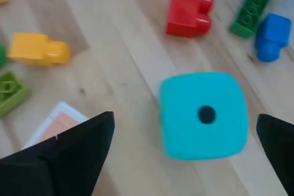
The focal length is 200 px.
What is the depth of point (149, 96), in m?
0.260
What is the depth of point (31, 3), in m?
0.273
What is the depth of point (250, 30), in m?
0.274
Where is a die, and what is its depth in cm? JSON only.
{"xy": [204, 116], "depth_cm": 17.8}
